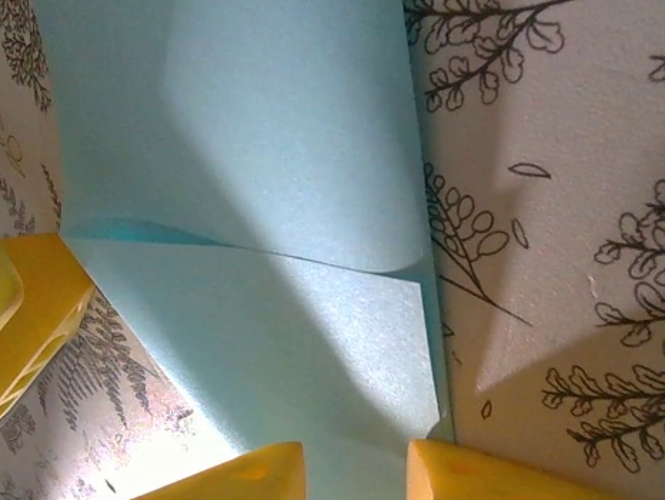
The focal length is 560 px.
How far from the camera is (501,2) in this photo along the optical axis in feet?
0.20

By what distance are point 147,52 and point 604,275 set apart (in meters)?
0.09

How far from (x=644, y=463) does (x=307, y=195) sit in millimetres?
59

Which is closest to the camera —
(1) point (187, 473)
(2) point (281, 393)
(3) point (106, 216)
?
(2) point (281, 393)

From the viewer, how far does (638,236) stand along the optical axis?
6.0cm

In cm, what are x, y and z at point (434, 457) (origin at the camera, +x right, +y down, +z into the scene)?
(1.5, 3.1, 8.1)

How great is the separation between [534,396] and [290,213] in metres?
0.05

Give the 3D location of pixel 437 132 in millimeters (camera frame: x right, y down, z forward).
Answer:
(14, -15, 72)

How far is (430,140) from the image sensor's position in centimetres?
7.3

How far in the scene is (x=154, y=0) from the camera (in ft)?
0.32

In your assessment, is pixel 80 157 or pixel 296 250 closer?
pixel 296 250

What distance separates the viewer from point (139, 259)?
0.405ft

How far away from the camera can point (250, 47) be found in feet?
0.28

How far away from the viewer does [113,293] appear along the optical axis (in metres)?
0.13

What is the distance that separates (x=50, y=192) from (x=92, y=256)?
0.03 meters

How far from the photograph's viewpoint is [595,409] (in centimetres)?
6.9

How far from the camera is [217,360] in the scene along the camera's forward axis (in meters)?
0.12

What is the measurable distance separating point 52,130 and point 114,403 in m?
0.08

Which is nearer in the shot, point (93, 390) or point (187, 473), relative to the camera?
point (187, 473)

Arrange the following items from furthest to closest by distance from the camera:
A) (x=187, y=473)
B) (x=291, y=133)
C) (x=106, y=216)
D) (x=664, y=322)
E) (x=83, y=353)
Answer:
1. (x=83, y=353)
2. (x=187, y=473)
3. (x=106, y=216)
4. (x=291, y=133)
5. (x=664, y=322)

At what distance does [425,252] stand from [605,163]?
2.7 centimetres

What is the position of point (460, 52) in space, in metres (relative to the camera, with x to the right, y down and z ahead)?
(0.015, -0.024, 0.067)
